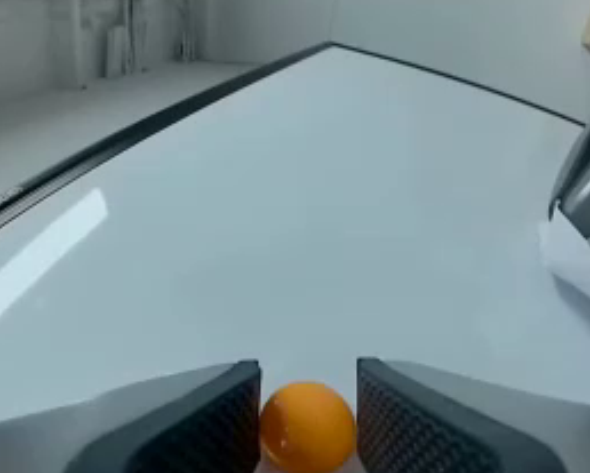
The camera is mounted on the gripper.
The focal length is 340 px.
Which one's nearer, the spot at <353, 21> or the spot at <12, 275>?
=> the spot at <12, 275>
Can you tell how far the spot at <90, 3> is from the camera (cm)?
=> roughly 129.6 centimetres
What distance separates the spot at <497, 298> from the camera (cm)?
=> roughly 15.3 centimetres
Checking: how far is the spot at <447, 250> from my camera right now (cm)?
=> roughly 17.6 centimetres
